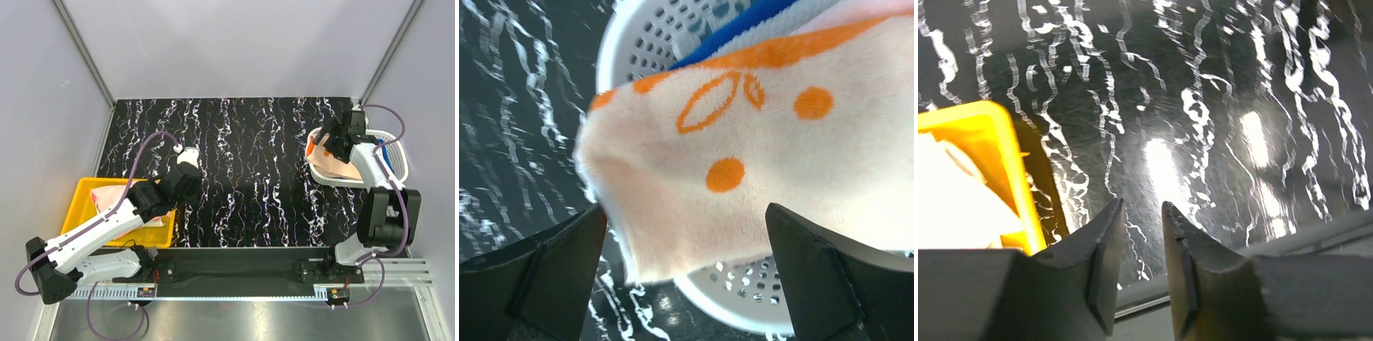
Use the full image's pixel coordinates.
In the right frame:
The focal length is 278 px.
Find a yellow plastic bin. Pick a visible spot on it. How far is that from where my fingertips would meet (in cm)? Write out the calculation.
Where the fingertips would meet: pixel (1142, 208), depth: about 14.9 cm
Yellow plastic bin: pixel (981, 134), depth: about 29.0 cm
Ahead = object depth - fingertip depth = 29.0 - 14.9 = 14.1 cm
Right of the fingertips: about -17.1 cm
Down from the fingertips: about -5.9 cm
Distance = sqrt(ahead^2 + right^2 + down^2) = sqrt(14.1^2 + (-17.1)^2 + (-5.9)^2) = 22.9 cm
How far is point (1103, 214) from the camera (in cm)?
11.9
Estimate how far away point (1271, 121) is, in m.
0.33
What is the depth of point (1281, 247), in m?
0.35
